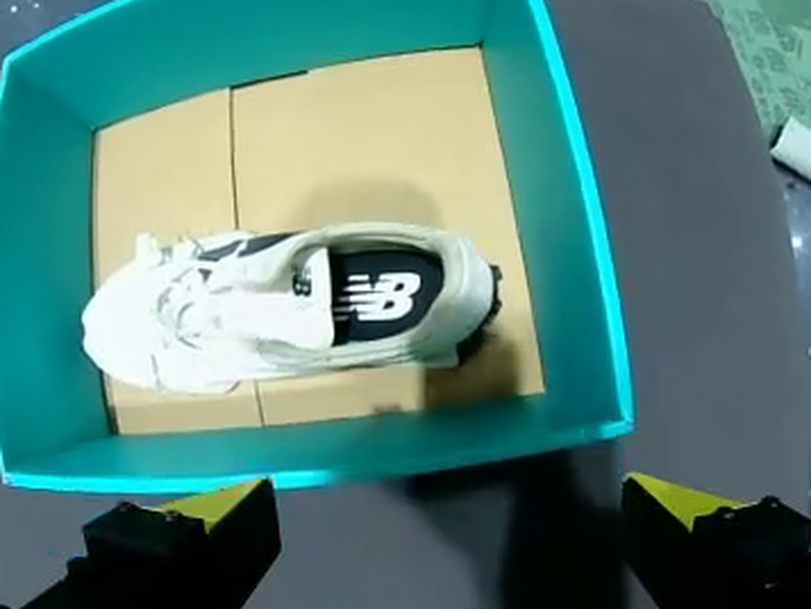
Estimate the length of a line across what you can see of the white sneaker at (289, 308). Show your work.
Real size ≈ 7.4 cm
Edge pixels: (285, 234), (294, 373)
Size in pixels = √((294 − 285)² + (373 − 234)²) = 139 px
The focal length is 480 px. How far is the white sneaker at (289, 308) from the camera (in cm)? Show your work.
Distance from the camera = focal length × real size ÷ size in pixels = 480 × 7.4 ÷ 139 = 25.6 cm
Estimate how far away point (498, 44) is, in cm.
30.5
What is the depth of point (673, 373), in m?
0.361
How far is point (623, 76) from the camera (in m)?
0.374
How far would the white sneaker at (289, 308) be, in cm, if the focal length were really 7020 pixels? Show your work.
Distance from the camera = focal length × real size ÷ size in pixels = 7020 × 7.4 ÷ 139 = 373.7 cm
